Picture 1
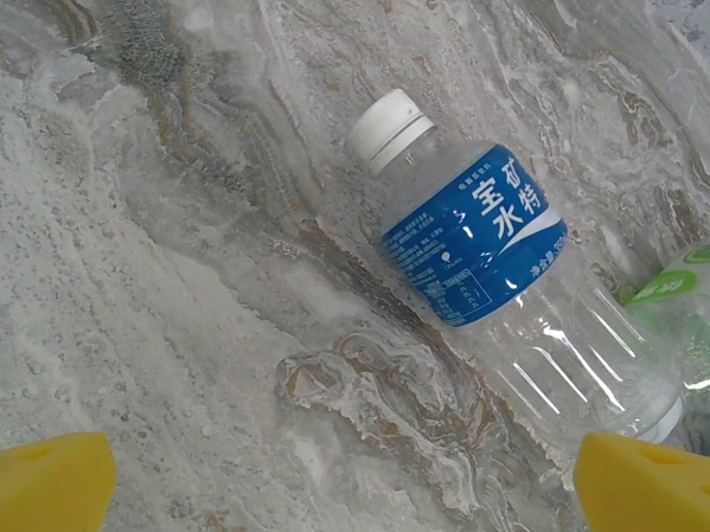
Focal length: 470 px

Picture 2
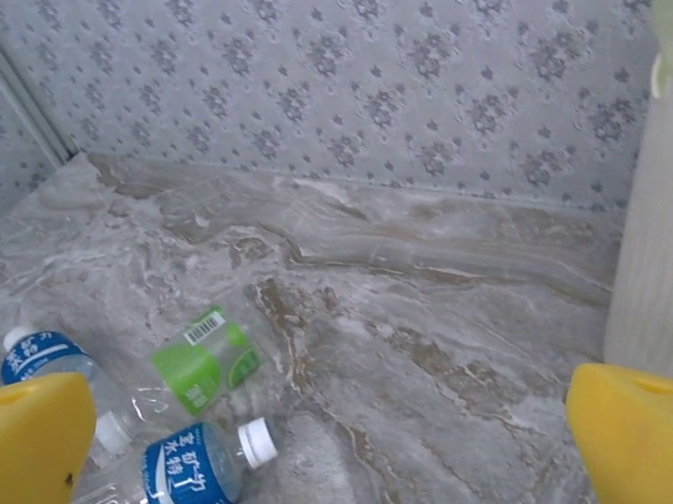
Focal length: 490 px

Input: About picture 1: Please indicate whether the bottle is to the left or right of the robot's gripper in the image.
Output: Right.
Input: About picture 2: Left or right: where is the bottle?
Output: Left.
